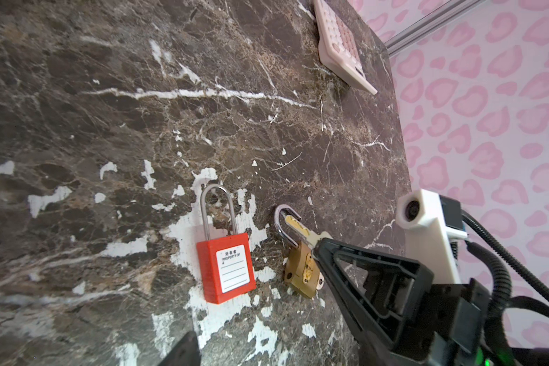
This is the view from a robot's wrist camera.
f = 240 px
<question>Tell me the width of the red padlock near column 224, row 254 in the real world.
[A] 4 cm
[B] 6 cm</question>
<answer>A</answer>
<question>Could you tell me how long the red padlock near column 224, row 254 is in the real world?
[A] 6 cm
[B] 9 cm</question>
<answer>B</answer>
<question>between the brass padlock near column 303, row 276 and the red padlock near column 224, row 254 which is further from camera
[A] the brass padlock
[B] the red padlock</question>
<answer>A</answer>
